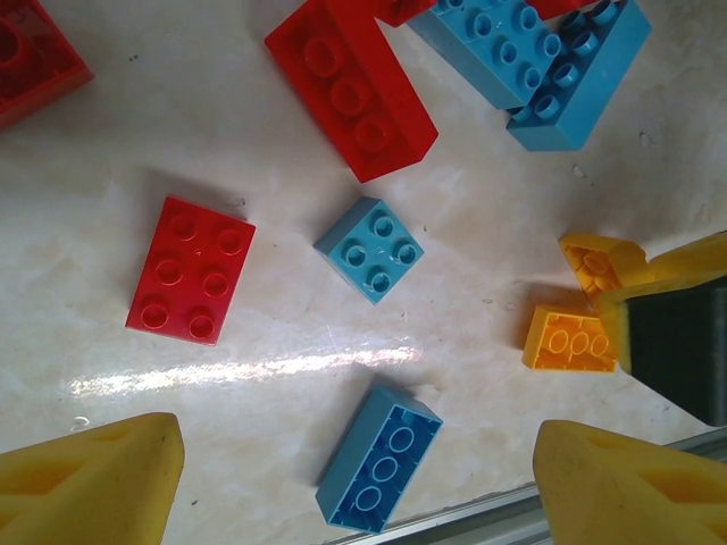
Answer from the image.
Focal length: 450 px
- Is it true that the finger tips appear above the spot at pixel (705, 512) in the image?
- yep
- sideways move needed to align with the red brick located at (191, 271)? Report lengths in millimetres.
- left 59 millimetres
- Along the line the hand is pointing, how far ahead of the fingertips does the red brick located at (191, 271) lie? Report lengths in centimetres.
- about 7.1 centimetres
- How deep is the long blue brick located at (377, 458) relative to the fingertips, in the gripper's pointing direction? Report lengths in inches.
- about 3.1 inches
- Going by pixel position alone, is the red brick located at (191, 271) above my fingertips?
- yep
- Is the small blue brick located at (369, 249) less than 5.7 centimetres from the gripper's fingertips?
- nope
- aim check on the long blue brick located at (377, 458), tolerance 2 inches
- nope
